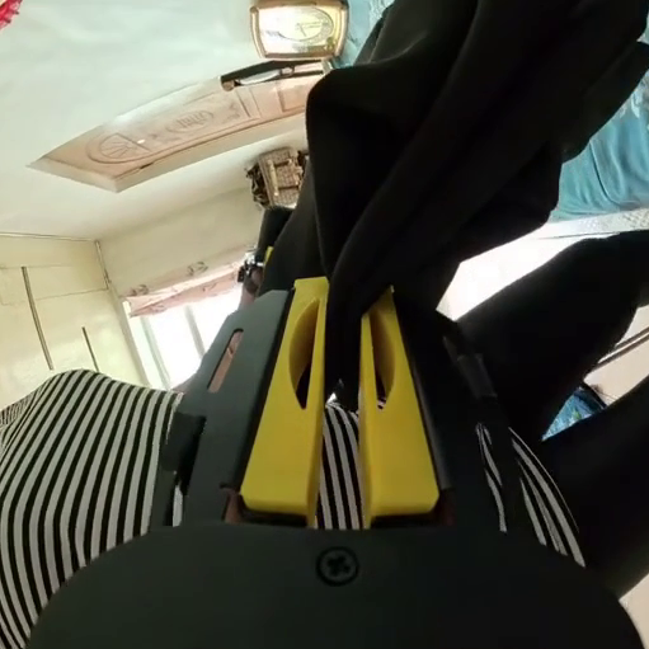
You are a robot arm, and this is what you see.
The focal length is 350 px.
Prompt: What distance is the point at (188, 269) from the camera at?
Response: Approx. 11.5 feet.

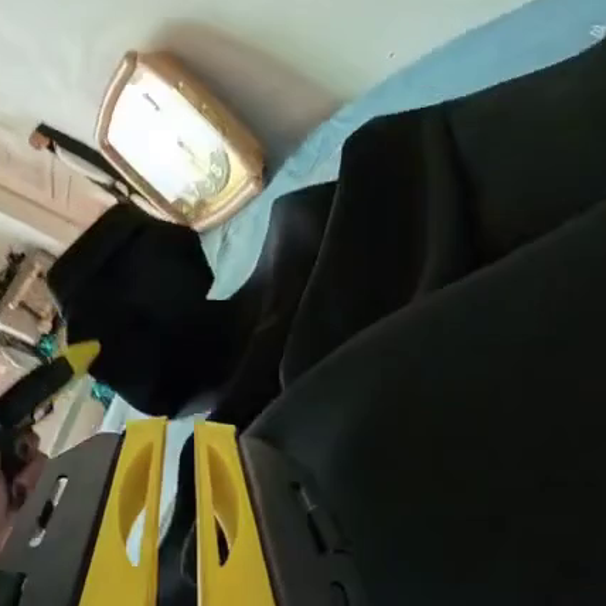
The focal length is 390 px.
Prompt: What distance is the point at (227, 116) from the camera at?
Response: Approx. 2.2 feet.

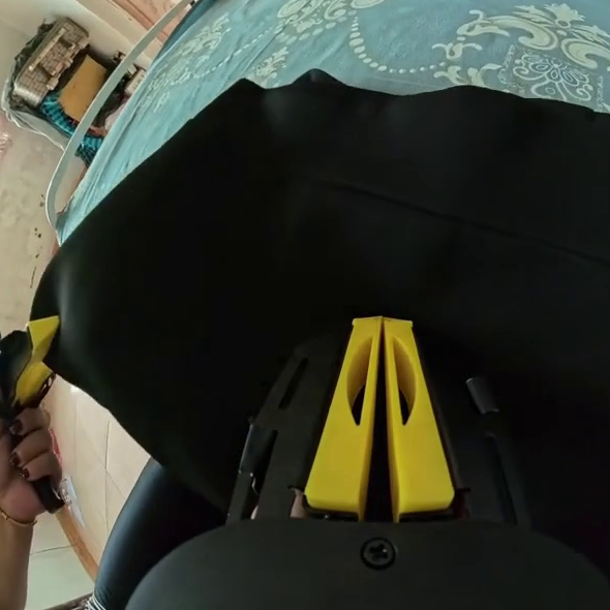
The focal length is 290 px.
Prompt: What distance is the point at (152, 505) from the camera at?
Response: Approx. 0.8 feet.

